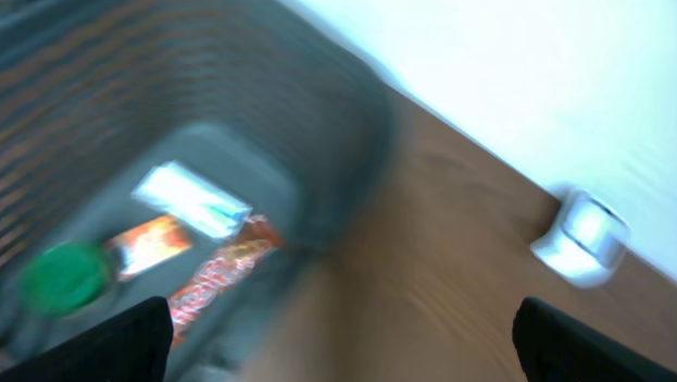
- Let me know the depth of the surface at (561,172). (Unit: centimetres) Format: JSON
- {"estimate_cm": 64.5}
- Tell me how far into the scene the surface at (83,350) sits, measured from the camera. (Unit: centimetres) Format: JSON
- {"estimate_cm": 6.6}
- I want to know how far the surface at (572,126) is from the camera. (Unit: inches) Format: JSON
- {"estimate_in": 22.3}
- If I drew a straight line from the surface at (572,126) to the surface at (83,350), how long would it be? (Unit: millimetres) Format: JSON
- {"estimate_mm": 673}
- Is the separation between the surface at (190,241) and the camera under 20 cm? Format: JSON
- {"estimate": false}
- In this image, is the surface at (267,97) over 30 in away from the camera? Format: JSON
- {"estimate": false}
